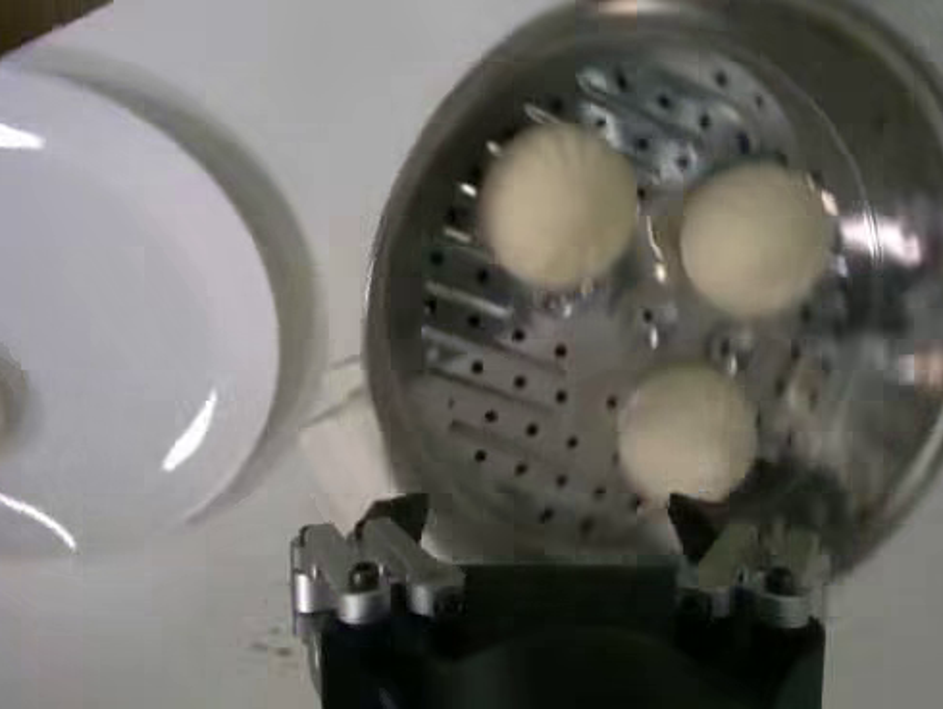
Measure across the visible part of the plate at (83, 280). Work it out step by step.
True size ~ 31.3 cm
Opposite edges: (88, 91), (88, 551)
Size in pixels = 551 - 91 = 460 px
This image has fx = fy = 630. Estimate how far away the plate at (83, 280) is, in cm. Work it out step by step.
Distance from the camera = focal length * true size / size in pixels = 630 * 31.3 / 460 = 42.9 cm
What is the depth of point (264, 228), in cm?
43.5
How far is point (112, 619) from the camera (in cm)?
48.1
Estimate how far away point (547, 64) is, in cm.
27.4
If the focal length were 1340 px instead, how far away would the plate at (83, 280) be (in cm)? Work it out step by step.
Distance from the camera = focal length * true size / size in pixels = 1340 * 31.3 / 460 = 91.2 cm
